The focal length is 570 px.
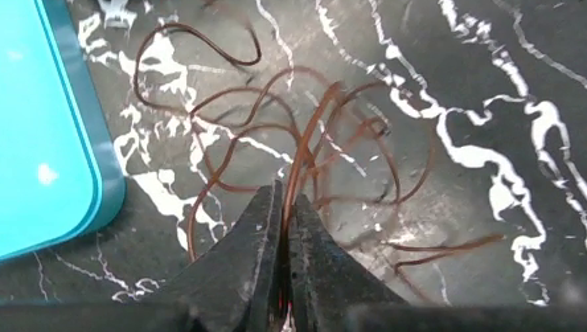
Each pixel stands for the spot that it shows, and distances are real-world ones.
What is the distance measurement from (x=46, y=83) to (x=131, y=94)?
42 mm

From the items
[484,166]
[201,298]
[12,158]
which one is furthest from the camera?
[484,166]

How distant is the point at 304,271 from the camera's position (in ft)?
0.29

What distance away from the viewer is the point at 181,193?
0.29 metres

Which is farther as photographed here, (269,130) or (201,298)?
(269,130)

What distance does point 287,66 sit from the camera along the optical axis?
29.8 centimetres

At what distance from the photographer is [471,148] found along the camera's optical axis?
1.006ft

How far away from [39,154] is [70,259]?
5.5 centimetres

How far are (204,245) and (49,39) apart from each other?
12.3 centimetres

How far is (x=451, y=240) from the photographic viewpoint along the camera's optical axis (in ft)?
1.00

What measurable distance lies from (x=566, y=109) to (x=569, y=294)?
100mm

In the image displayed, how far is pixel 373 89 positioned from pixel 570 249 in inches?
5.41

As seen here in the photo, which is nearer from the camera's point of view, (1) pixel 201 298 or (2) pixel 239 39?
(1) pixel 201 298

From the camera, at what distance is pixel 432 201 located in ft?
1.00

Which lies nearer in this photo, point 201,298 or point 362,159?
point 201,298

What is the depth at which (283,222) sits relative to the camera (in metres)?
0.13

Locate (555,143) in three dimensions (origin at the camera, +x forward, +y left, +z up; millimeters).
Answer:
(311, -144, 12)

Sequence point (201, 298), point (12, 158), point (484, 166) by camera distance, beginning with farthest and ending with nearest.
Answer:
point (484, 166) > point (12, 158) > point (201, 298)

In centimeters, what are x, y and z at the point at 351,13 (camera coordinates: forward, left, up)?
(30.2, -3.1, 8.2)

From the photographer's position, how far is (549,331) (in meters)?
0.03

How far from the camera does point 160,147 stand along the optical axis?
291 mm

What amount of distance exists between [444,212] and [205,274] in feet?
0.77

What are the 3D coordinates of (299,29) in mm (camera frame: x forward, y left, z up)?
(299, -3, 72)
